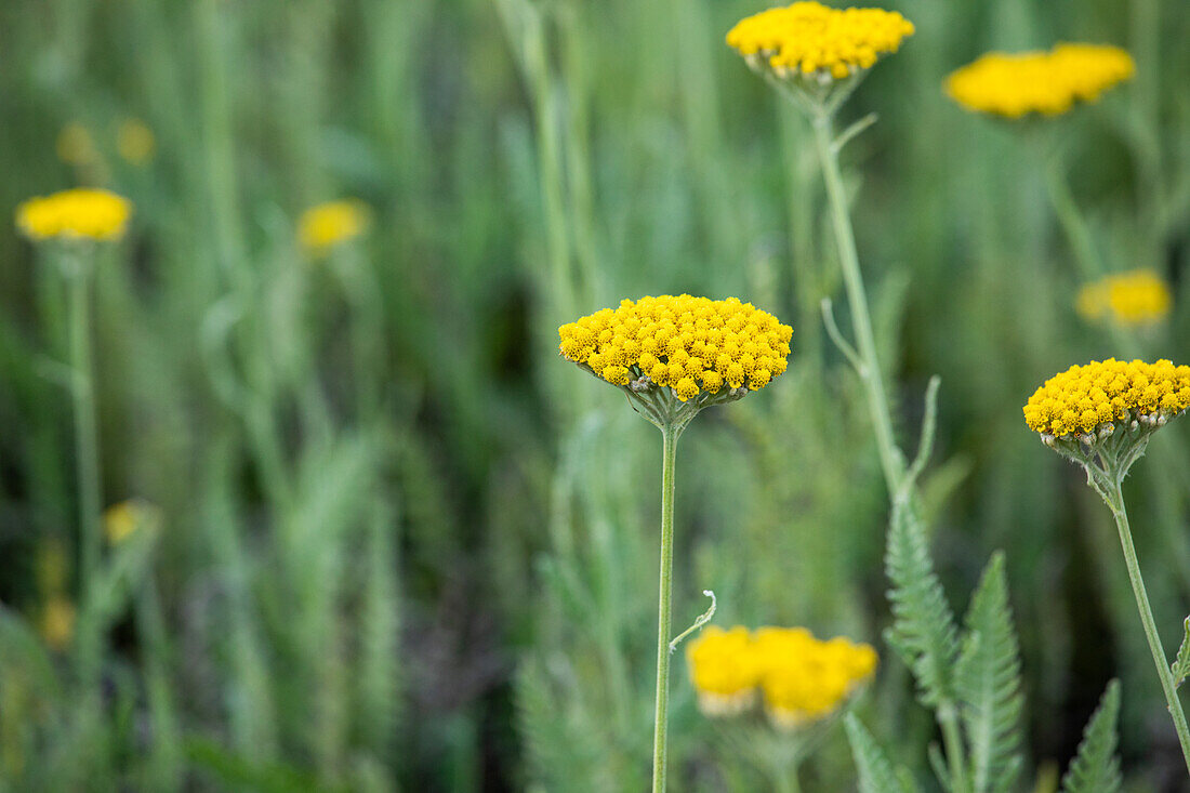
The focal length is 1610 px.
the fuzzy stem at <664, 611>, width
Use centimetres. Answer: 0.3 cm wide.
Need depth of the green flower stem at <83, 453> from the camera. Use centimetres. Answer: It's roughly 71.4 cm from the lens.
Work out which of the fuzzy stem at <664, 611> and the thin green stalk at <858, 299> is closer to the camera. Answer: That would be the fuzzy stem.
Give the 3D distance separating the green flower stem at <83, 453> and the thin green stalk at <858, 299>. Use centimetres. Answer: The distance is about 38.0 cm.
